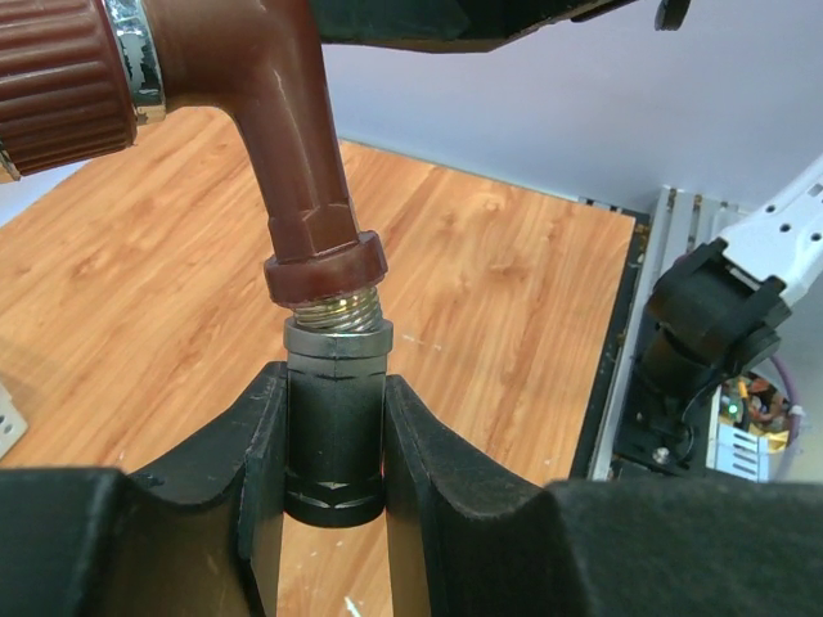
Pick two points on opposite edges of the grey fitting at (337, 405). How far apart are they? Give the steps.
True size ≈ 4.3 cm
Endpoints: (336, 526), (338, 333)
Size in the image = √((338 − 336)² + (526 − 333)²) = 193 px
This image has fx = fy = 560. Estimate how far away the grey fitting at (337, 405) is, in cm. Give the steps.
Depth = focal length × true size ÷ size in the image = 560 × 4.3 ÷ 193 = 12.5 cm
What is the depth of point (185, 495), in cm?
6.7
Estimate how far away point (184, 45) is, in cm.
9.6
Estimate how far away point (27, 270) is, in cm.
63.9
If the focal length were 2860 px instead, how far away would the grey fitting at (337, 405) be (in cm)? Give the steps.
Depth = focal length × true size ÷ size in the image = 2860 × 4.3 ÷ 193 = 63.7 cm
